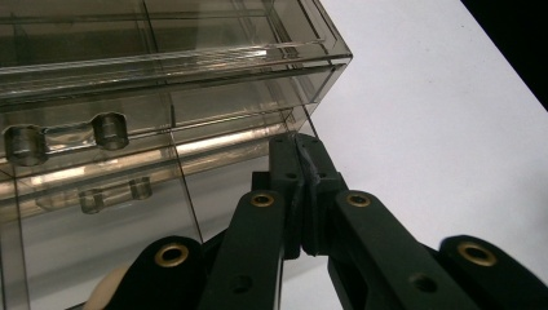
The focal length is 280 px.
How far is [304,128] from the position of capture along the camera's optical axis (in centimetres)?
22.9

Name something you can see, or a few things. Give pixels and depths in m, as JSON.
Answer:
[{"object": "box", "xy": [160, 116], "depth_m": 0.114}]

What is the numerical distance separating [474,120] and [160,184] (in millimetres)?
316

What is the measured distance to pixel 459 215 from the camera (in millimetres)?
240

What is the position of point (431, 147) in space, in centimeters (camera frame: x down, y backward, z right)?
(-0.7, -26.3, 14.8)

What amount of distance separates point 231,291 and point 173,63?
0.272 ft

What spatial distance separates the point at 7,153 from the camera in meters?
0.091

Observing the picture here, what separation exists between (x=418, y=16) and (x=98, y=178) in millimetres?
389

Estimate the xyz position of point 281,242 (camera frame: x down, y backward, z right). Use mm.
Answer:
(19, -61, 2)

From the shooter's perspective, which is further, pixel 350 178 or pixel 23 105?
pixel 350 178

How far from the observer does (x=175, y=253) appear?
63 mm

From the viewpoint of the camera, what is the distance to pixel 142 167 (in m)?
0.153

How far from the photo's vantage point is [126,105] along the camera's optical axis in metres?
0.101

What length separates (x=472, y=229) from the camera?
0.238 m

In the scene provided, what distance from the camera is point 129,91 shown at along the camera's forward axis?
9.6 centimetres

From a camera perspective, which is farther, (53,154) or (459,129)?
(459,129)

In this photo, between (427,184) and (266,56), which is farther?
(427,184)
